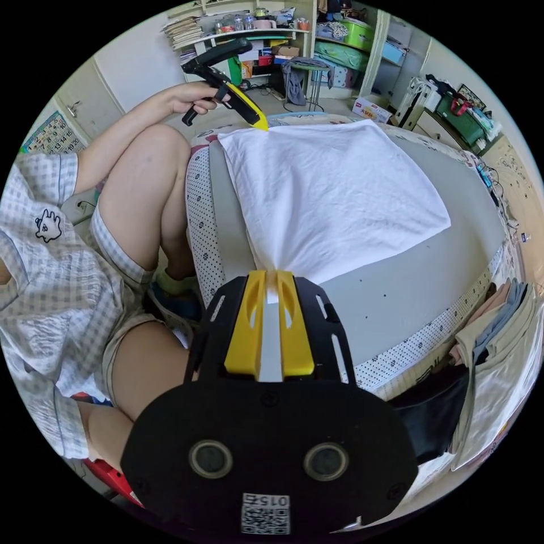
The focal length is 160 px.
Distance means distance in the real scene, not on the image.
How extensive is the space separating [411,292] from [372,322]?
129 mm

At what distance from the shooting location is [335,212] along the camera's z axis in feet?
0.953

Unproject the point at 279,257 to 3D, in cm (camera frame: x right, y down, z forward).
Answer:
(0.8, -4.0, 27.9)

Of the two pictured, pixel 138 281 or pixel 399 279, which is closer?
pixel 399 279

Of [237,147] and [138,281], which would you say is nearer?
[237,147]

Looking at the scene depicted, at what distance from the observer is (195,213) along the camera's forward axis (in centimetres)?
34.3

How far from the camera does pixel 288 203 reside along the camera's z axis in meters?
0.295

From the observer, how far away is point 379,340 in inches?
10.95

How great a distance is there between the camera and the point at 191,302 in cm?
81.7

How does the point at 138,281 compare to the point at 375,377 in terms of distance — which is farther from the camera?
the point at 138,281

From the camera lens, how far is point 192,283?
825 millimetres

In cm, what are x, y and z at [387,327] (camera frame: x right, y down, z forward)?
(23.9, 9.8, 28.1)

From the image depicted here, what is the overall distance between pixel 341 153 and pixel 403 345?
0.495 meters

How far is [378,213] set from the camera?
29.4 centimetres

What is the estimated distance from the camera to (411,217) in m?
0.299

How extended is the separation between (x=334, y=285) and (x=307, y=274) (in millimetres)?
66

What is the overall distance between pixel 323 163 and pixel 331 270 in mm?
258

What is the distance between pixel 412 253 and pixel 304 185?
0.301m

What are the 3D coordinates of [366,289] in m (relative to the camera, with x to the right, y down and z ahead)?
(0.185, 0.018, 0.292)

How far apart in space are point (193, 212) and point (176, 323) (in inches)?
18.18

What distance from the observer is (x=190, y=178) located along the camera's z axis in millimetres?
359
